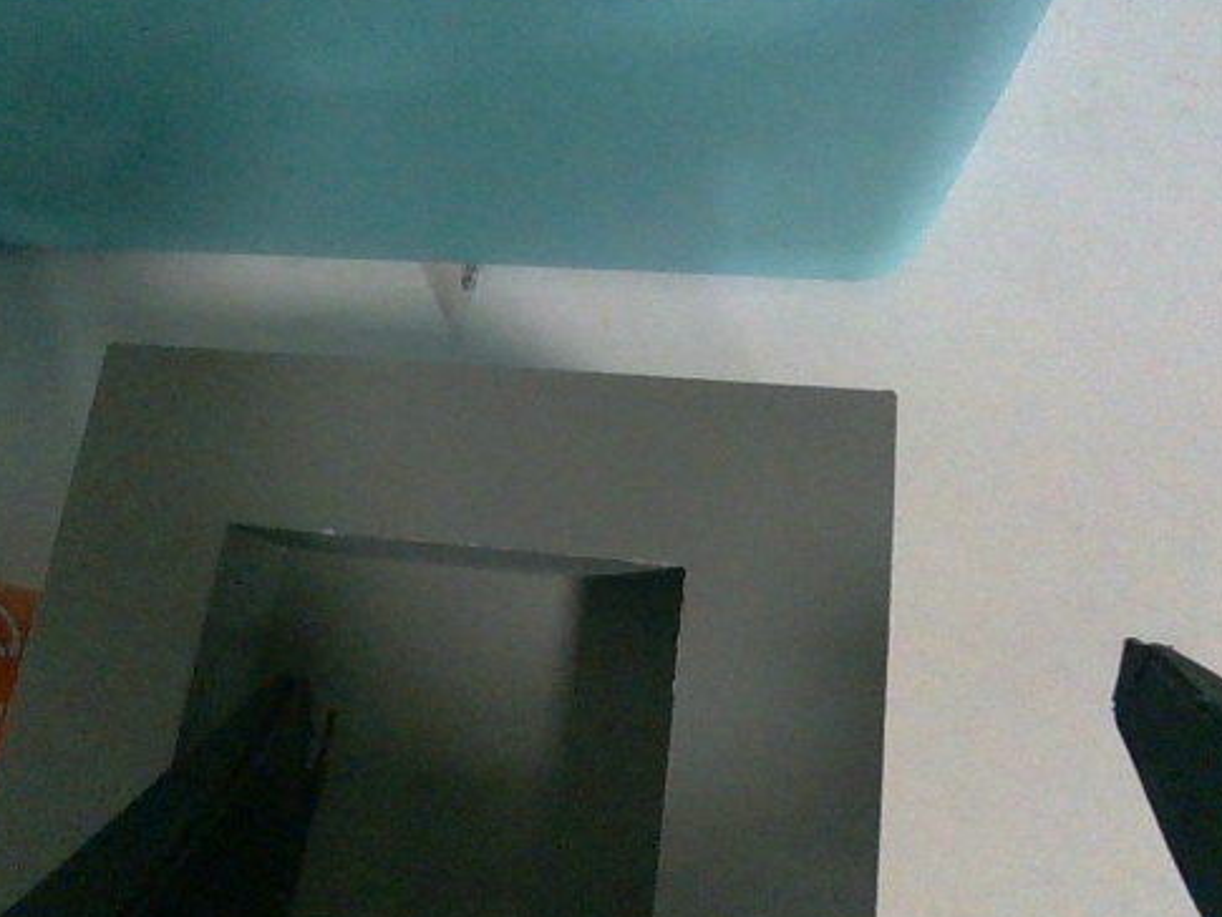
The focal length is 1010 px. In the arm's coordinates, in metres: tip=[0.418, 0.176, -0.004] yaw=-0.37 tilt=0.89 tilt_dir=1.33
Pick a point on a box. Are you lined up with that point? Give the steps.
Box: at (532, 54)
Going straight down, the gripper lands at: (671, 683)
Gap right in the image ≈ -0.015 m
Gap up in the image ≈ 0.074 m
Image right, in the arm's axes = (cos(yaw), sin(yaw)) = (cos(-0.37), sin(-0.37)) = (0.932, -0.362)
Image up, in the arm's axes = (-sin(yaw), cos(yaw)) = (0.362, 0.932)
Move = gap right * image right + gap up * image up = -0.015 * (0.932, -0.362) + 0.074 * (0.362, 0.932) = (0.013, 0.074) m
Target = tip + move = (0.418, 0.176) + (0.013, 0.074) = (0.431, 0.250) m
Length of the move = sqrt(0.013^2 + 0.074^2) = 0.075 m
Lined up (within 0.02 m)? 0.075 >= 0.02, so no
